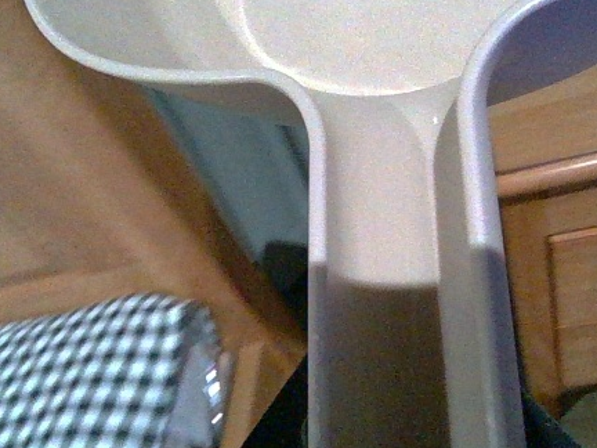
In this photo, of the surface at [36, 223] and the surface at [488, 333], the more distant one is the surface at [36, 223].
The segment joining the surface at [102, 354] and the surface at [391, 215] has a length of 456 millimetres.
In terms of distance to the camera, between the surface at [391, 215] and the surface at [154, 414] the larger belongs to the surface at [154, 414].
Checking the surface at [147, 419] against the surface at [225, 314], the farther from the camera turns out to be the surface at [225, 314].
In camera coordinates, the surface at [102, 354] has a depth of 497 millimetres.
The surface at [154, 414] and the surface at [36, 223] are 203 millimetres apart.
